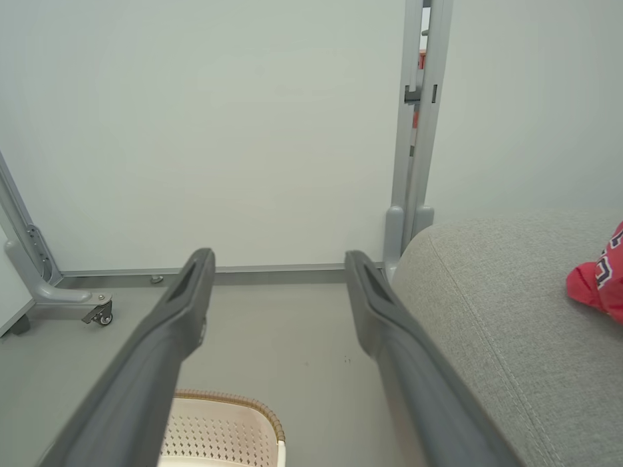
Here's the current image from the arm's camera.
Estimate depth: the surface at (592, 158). The depth is 71.5 cm.
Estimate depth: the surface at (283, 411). The depth is 57.0 cm.
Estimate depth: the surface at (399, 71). The depth is 63.7 cm.
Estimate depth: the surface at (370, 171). The depth is 72.9 cm.
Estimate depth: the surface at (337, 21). The depth is 59.4 cm.
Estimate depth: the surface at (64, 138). The depth is 66.3 cm.
